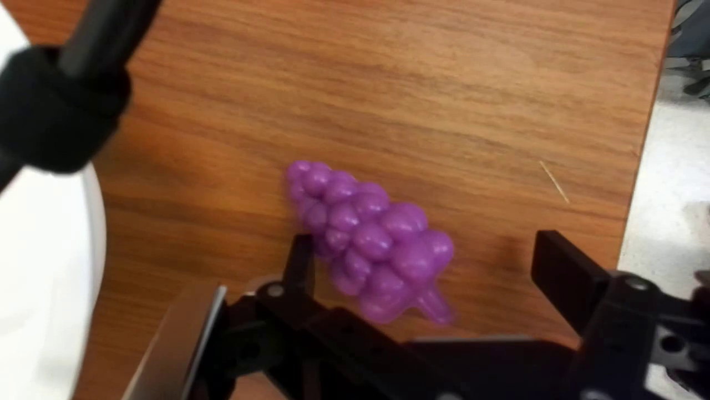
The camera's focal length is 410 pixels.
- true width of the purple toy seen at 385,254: 45mm.
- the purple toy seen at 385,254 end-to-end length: 95mm.
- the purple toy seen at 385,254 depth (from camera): 157mm.
